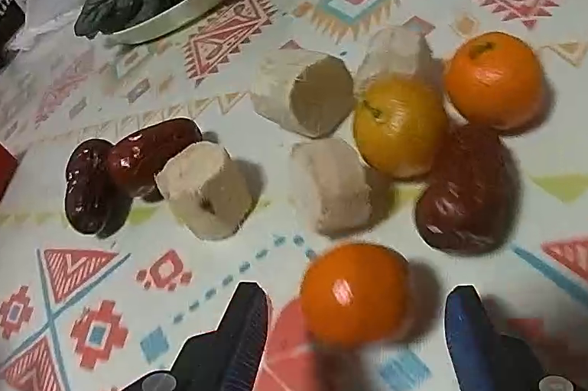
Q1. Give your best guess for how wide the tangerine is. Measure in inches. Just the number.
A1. 1.2

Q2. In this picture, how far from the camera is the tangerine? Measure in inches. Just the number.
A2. 4.4

